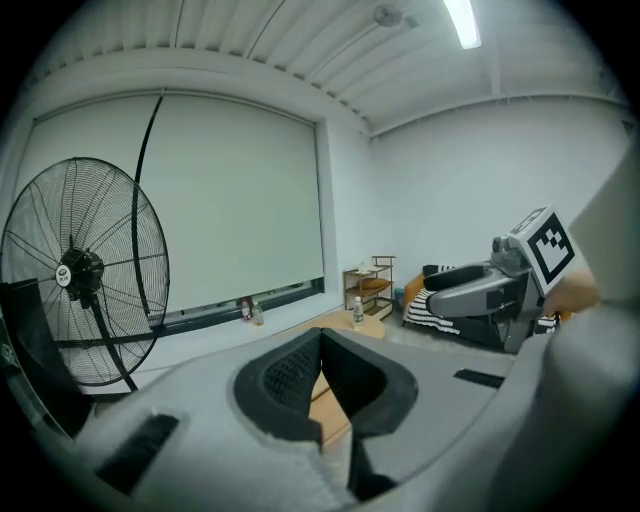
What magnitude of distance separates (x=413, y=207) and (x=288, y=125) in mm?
1987

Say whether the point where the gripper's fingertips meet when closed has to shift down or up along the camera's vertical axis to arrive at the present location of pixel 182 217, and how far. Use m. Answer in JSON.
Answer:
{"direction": "up", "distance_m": 0.351}

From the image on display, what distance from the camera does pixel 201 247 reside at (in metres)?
1.01

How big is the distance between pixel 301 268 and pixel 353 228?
2.685ft

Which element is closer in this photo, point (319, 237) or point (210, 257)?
point (210, 257)

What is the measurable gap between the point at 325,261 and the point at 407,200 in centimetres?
152.9

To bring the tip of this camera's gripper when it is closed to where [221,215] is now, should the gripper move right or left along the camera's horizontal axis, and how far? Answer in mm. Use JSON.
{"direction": "left", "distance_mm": 834}

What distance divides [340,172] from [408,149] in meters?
1.25

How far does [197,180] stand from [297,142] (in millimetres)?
1177

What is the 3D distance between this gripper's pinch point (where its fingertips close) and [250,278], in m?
1.36

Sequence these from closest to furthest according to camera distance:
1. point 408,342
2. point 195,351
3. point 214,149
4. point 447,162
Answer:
point 195,351, point 214,149, point 408,342, point 447,162

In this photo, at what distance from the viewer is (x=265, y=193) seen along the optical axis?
1340mm

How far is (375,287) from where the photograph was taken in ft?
5.80

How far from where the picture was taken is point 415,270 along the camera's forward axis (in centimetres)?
204.1

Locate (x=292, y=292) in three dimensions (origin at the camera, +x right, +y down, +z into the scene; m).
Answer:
(-0.359, 0.461, 1.864)

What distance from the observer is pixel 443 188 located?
1599 millimetres

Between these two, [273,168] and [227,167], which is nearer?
[227,167]

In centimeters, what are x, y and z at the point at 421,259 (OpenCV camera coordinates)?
(146.2, 4.8, 195.9)

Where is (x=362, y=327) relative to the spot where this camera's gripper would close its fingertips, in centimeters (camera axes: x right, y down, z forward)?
(28.5, 45.0, 87.6)

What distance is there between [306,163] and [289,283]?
4.608 feet

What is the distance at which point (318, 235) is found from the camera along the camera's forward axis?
179.6 cm

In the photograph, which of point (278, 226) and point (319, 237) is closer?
point (278, 226)

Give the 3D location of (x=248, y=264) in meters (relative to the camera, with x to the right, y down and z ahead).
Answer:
(-0.649, 0.075, 1.277)

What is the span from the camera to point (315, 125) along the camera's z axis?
163.8 centimetres

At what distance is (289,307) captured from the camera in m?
1.58

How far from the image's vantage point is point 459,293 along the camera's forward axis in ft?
0.39

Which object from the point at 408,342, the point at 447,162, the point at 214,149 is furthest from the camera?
the point at 447,162
